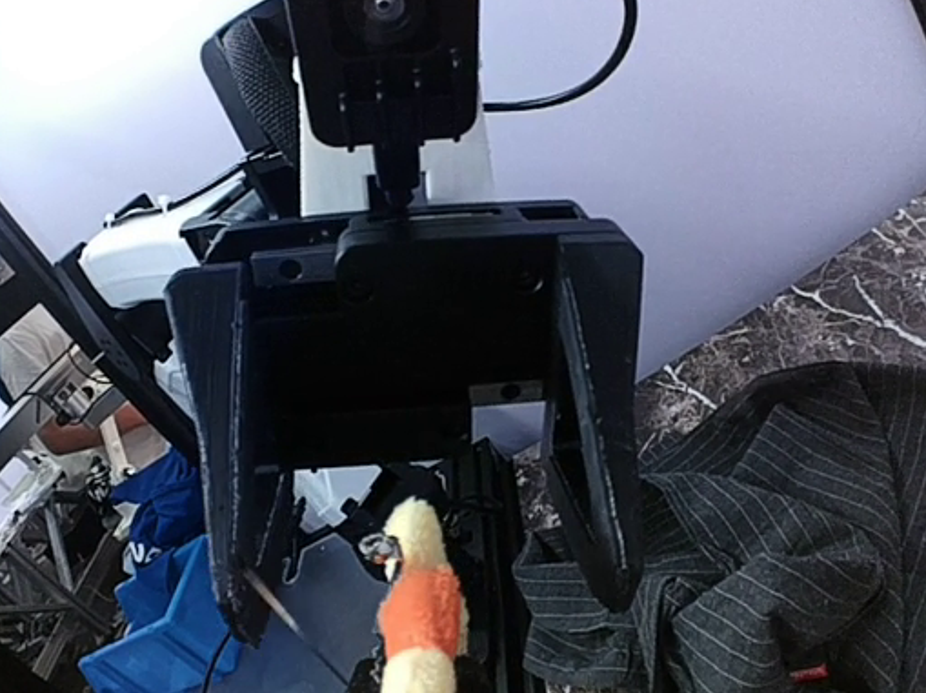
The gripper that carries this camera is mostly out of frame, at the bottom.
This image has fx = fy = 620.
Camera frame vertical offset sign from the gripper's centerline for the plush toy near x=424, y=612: up
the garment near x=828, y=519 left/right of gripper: right
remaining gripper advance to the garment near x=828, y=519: 16 centimetres
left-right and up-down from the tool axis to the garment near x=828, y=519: 23 centimetres to the right, then 11 centimetres down
